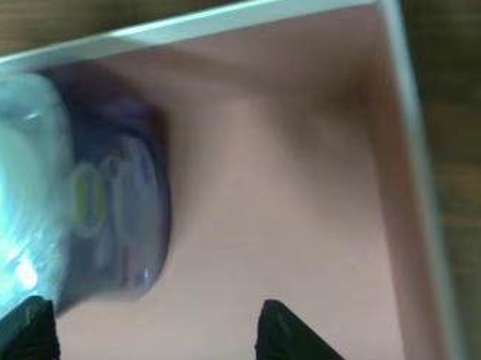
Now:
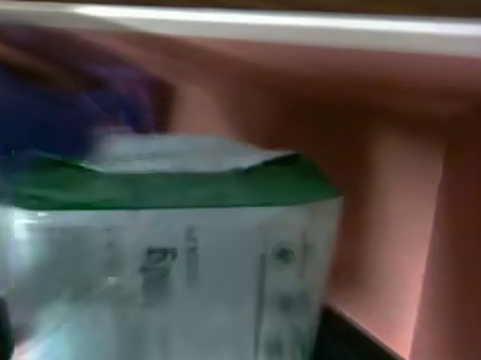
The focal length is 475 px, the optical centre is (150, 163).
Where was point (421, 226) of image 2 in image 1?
[368, 161]
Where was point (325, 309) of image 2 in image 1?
on the gripper
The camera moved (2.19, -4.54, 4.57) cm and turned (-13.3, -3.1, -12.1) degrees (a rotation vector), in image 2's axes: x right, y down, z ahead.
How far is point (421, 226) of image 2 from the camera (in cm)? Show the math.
Same point in image 1: (368, 161)
Lens distortion: small
Corrected for the turn = (368, 161) rotated by (13.3, 3.1, 12.1) degrees = (411, 99)
Parallax in y = 99 − 226 = -127 px
Pixels from centre = 99 − 163 = -64 px
Depth = (focal length × move down − pixels from centre × move ahead) / parallax = (475 × (-4.54) − (-64) × 4.57) / (-127) = (-2156.5 − (-292.48)) / (-127) = -1864.02 / (-127) = 14.7 cm
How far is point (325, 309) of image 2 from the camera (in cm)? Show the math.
Same point in image 1: it moves with the camera, so can't triangulate
Depth ≈ 8.7 cm
